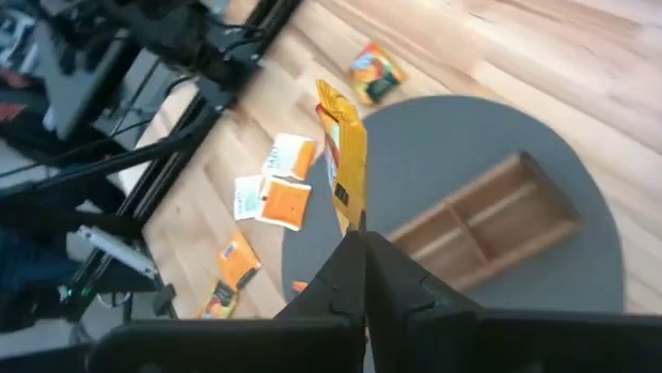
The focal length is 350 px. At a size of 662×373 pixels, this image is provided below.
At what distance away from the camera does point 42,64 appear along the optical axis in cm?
101.5

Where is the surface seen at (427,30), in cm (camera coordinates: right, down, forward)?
(12.3, -19.9, 44.2)

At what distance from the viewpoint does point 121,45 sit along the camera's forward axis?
784 mm

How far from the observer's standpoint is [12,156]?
1.536 meters

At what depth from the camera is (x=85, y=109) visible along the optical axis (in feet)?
2.684

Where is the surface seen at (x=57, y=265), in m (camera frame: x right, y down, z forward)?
(-0.597, 0.172, 0.744)

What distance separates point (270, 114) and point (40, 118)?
5.086ft

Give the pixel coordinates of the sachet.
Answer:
[351, 212]

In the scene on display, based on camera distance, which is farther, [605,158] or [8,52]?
[8,52]

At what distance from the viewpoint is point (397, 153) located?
42.7 cm

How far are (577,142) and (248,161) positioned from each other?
0.440m

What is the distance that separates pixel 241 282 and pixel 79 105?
649mm

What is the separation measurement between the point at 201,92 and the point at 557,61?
55.2 centimetres

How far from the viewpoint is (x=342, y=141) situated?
0.395 feet

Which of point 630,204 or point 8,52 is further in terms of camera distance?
point 8,52

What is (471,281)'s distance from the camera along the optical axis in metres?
0.310

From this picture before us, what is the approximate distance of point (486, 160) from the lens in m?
0.370

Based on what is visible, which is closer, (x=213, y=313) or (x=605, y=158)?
(x=605, y=158)
